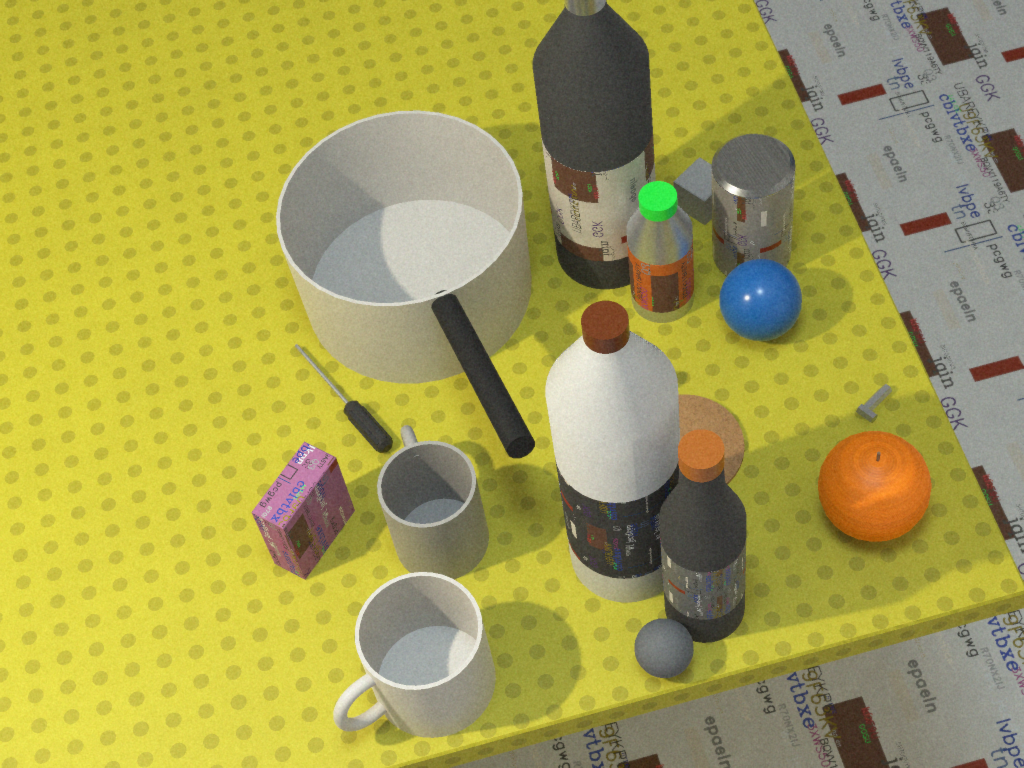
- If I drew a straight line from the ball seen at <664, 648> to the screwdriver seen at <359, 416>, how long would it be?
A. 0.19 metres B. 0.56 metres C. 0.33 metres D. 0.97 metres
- C. 0.33 metres
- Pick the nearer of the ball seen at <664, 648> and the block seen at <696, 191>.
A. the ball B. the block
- A. the ball
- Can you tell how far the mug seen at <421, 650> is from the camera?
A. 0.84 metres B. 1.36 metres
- B. 1.36 metres
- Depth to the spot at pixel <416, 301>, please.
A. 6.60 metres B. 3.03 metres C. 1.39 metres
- C. 1.39 metres
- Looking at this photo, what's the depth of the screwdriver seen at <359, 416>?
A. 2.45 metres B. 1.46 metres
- B. 1.46 metres
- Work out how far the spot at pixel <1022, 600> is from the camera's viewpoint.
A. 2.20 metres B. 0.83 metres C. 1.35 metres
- C. 1.35 metres
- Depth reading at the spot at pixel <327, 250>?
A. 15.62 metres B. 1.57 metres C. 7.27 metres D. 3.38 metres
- B. 1.57 metres
